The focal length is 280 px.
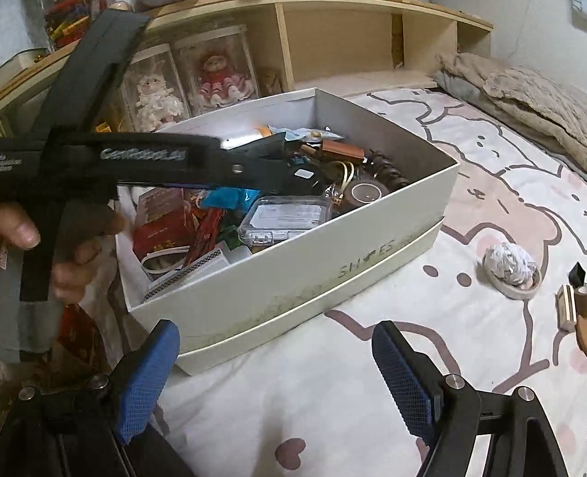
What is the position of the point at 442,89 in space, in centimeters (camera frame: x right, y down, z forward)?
(50.5, -50.0, 75.0)

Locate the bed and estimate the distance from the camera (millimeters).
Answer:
(365, 391), 200 millimeters

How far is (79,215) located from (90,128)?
4.2 centimetres

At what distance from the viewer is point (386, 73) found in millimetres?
851

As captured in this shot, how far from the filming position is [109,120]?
52.3cm

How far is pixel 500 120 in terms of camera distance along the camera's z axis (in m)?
0.608

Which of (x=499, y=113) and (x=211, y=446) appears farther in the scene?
(x=499, y=113)

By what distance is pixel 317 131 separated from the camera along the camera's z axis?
0.391 metres

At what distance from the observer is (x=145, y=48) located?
0.418 metres

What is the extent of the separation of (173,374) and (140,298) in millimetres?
103

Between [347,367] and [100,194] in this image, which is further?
[347,367]

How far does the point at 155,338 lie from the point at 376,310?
0.214m

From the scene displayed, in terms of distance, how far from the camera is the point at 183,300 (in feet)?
0.507

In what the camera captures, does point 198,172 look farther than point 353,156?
No

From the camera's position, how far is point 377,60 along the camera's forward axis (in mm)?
891

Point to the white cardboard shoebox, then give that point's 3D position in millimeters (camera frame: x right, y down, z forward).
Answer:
[320,272], at (20, 26, 211)

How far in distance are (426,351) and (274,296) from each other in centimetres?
14.9

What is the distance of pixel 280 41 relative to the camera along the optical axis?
1.560 feet

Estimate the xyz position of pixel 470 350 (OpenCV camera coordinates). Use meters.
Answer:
(0.172, 0.104, 0.216)
